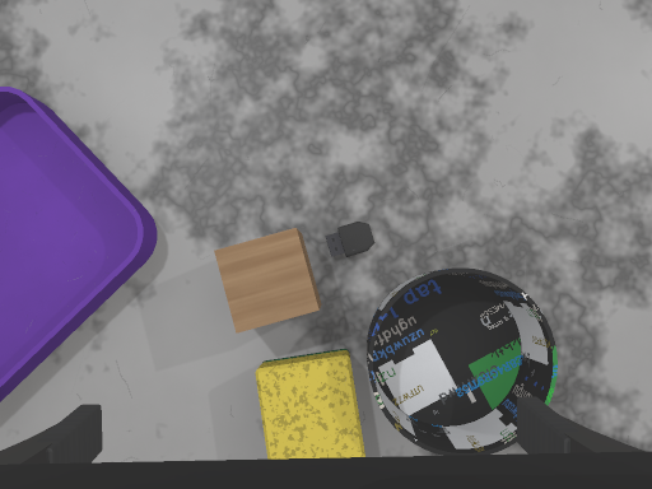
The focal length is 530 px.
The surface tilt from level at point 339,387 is 0 degrees.
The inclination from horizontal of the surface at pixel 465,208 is 0 degrees.
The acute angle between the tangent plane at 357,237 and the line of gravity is 89 degrees.
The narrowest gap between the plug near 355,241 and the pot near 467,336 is 1 inch.
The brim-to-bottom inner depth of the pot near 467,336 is 2 inches.
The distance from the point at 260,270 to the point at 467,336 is 6 inches.
